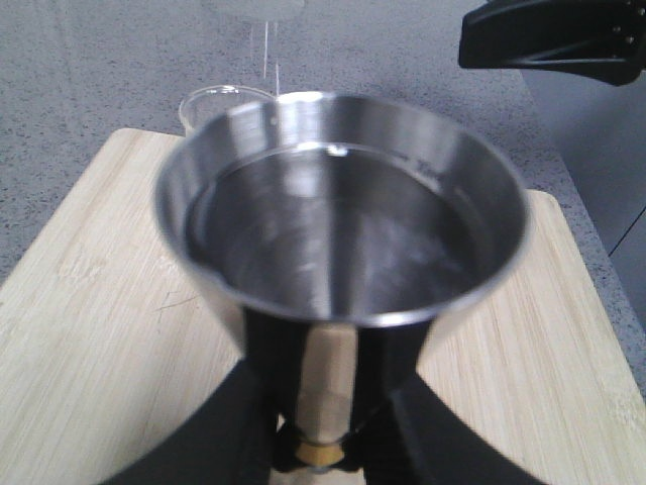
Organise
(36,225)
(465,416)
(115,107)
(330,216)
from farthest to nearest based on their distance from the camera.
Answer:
(115,107), (36,225), (465,416), (330,216)

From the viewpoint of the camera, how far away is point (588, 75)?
216 mm

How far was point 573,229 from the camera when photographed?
0.333 meters

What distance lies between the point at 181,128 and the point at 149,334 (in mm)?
186

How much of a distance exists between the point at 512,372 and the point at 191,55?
0.361 metres

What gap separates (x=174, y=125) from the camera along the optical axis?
35.4 cm

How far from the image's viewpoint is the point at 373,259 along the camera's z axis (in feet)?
0.338

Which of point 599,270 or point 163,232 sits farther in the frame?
point 599,270

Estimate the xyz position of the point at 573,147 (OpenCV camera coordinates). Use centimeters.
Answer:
(41.5, -12.4, 83.3)

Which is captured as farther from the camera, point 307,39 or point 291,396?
point 307,39

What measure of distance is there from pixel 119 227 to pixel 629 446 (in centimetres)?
24.7

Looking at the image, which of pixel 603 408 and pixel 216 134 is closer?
pixel 216 134

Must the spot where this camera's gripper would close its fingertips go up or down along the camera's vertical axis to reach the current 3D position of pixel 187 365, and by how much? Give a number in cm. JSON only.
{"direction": "down", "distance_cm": 2.4}

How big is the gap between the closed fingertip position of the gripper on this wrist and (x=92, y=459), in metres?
0.105

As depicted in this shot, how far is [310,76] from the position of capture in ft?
1.443

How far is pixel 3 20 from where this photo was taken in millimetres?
428

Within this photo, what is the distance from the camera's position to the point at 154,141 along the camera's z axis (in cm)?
30.6

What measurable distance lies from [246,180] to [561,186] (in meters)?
0.336

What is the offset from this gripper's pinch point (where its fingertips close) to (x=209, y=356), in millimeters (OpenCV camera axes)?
(-46, 22, 89)

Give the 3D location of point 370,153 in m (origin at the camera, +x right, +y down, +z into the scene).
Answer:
(0.009, -0.013, 0.094)

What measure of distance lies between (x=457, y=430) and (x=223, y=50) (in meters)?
0.434

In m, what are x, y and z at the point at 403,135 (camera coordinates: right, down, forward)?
(0.015, -0.016, 0.091)

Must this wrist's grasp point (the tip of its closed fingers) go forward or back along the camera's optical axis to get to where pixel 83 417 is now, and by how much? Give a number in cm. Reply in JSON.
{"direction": "forward", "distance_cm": 6.2}

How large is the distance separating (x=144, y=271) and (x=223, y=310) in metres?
0.186

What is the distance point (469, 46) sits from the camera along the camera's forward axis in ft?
0.662

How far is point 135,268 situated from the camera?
9.15 inches

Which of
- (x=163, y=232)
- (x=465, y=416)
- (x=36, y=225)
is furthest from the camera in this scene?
(x=36, y=225)
